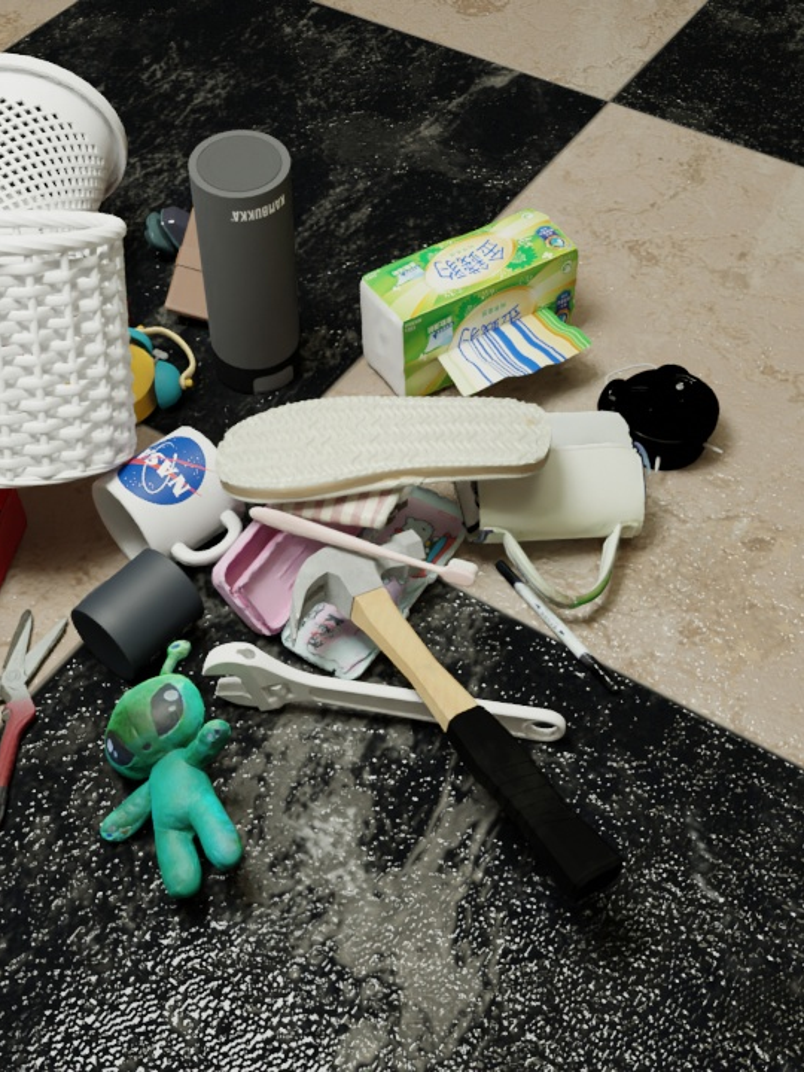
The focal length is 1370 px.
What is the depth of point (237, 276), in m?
1.152
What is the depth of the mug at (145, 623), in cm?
108.1
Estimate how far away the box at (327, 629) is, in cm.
111.9
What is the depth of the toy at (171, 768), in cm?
98.5
